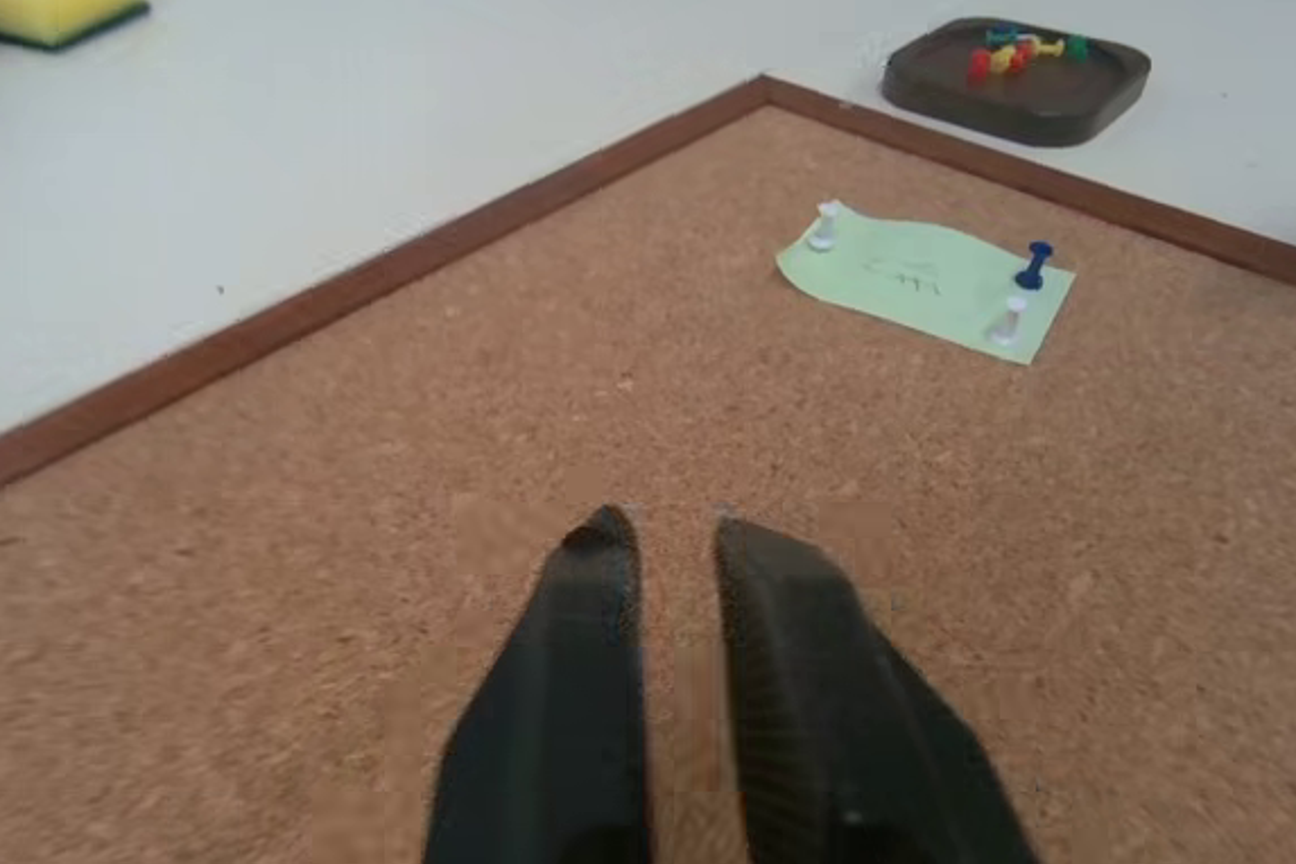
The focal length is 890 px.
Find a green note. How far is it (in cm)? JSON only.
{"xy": [930, 279], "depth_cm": 25.1}
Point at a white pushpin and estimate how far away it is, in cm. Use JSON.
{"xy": [824, 234], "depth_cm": 26.6}
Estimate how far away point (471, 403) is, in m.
0.219
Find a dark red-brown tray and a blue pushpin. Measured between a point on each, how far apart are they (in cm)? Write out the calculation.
Dark red-brown tray: at (1057, 102), depth ≈ 33.7 cm
Blue pushpin: at (1032, 279), depth ≈ 24.6 cm
Difference in the image plane ≈ 10.5 cm
Depth difference = 33.7 - 24.6 = 9.1 cm
Distance = √(difference in the image plane² + depth difference²) = √(10.5² + 9.1²) = 13.9 cm
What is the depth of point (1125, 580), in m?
0.174
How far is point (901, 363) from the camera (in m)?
0.225
